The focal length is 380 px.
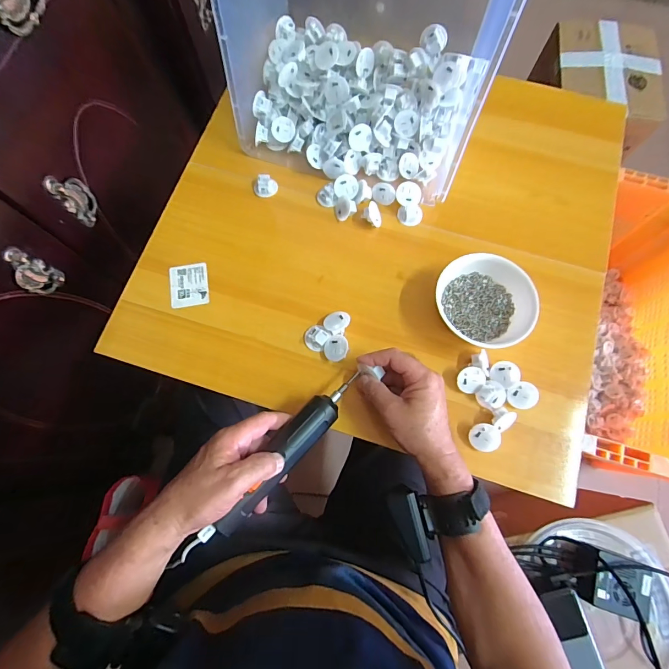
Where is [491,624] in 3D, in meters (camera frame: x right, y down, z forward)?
(0.138, 0.254, 0.332)

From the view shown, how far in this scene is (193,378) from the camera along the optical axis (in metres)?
0.458

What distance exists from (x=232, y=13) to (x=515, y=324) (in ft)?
1.557

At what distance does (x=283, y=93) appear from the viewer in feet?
1.697

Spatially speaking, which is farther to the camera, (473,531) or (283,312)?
(283,312)

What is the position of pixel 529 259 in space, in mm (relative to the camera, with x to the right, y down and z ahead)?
(261, -100, 505)

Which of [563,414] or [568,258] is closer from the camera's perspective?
[563,414]

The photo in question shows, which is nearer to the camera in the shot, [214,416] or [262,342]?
[262,342]

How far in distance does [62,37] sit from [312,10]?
29.9cm

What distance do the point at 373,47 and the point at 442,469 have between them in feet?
1.717

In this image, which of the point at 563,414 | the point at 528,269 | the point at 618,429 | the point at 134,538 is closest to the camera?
the point at 134,538

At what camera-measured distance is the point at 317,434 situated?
1.313 feet

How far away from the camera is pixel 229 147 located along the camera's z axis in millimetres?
550

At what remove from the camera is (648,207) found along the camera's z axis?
30.51 inches

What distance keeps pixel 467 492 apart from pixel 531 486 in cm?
12.0

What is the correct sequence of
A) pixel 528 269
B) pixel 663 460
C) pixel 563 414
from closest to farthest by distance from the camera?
pixel 563 414, pixel 528 269, pixel 663 460

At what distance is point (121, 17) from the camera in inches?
19.45

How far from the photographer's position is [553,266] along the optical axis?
0.495 m

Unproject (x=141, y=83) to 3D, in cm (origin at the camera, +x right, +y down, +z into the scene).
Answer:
(-28.5, -37.0, 55.7)

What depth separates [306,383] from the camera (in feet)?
1.537

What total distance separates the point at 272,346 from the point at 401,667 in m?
0.339

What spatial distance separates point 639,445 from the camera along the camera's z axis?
77.7 cm

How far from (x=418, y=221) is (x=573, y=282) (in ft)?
0.698
